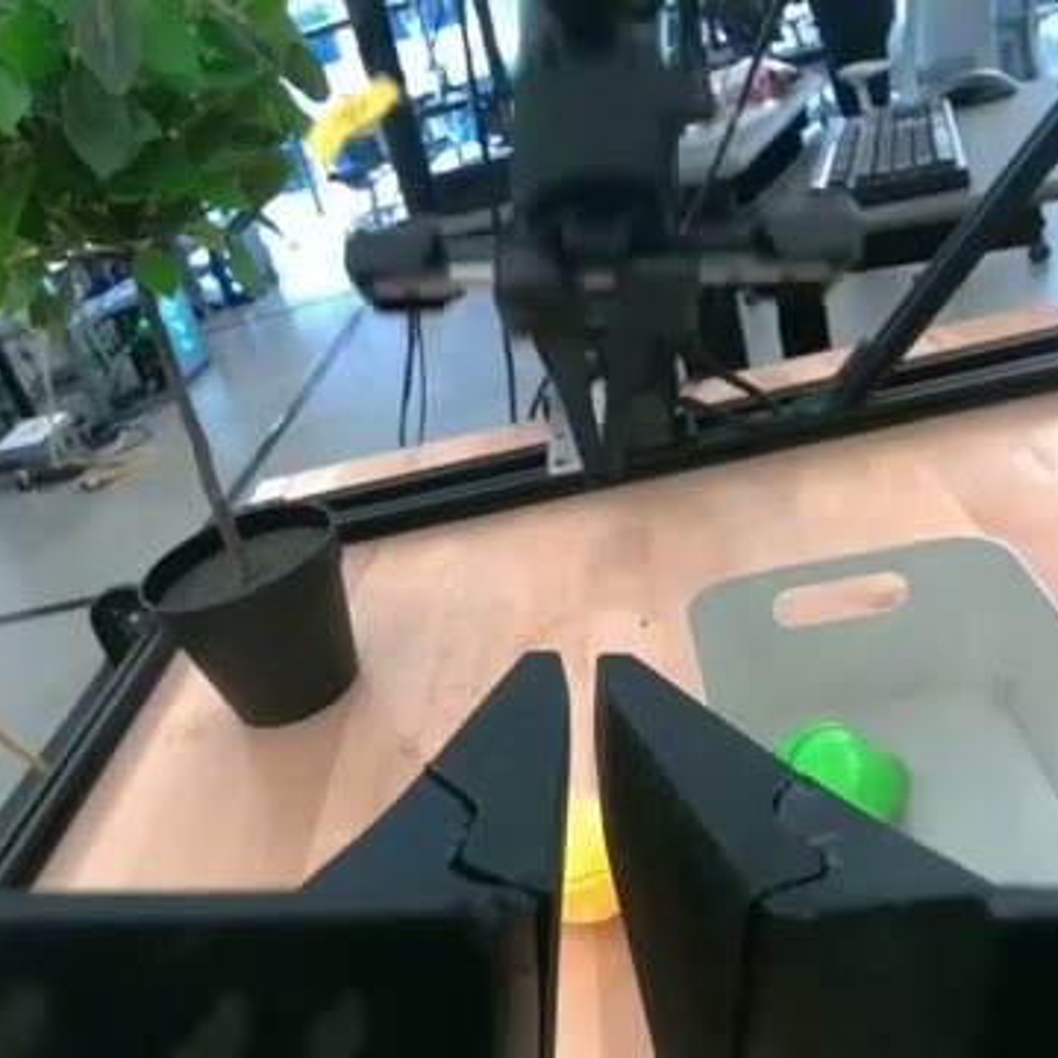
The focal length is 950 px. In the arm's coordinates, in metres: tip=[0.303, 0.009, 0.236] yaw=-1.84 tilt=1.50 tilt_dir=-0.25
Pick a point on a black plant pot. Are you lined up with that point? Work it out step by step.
Black plant pot: pixel (265, 636)
Spot straight below the gripper: below the picture
Offset right in the picture ≈ -0.188 m
Offset up in the picture ≈ 0.360 m
Picture right, in the arm's axes = (cos(yaw), sin(yaw)) = (cos(-1.84), sin(-1.84)) = (-0.266, -0.964)
Picture up, in the arm's axes = (-sin(yaw), cos(yaw)) = (0.964, -0.266)
Move = offset right × picture right + offset up × picture up = -0.188 × (-0.266, -0.964) + 0.360 × (0.964, -0.266) = (0.397, 0.085) m
New position = tip + move = (0.303, 0.009) + (0.397, 0.085) = (0.700, 0.094) m
Distance to move = √(0.397² + 0.085²) = 0.406 m
Lined up (within 0.02 m)? 0.406 ≥ 0.02, so no
